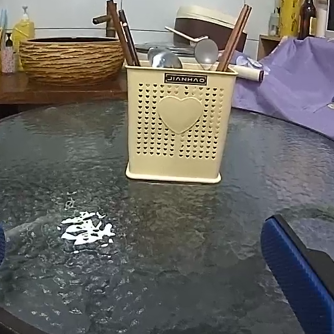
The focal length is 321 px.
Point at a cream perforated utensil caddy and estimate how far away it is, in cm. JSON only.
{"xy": [180, 128], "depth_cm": 41.5}
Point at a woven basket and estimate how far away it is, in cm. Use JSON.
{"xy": [72, 59], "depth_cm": 96.7}
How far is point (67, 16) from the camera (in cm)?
132.3
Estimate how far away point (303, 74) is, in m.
1.059
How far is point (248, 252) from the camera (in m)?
0.298
